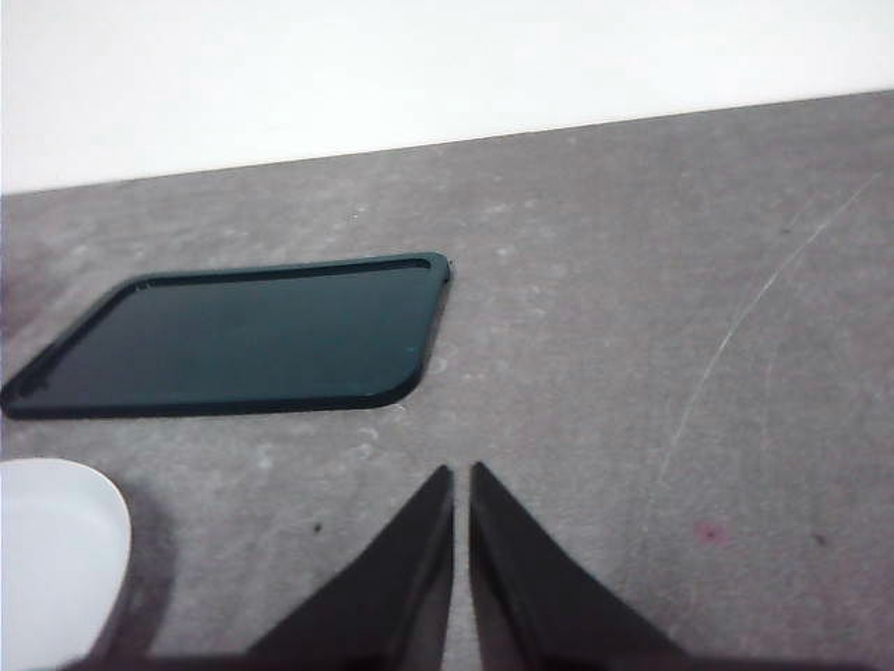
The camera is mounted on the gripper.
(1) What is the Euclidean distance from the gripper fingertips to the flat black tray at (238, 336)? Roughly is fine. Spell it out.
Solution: thirty-two centimetres
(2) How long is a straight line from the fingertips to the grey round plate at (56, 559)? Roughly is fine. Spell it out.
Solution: twenty-four centimetres
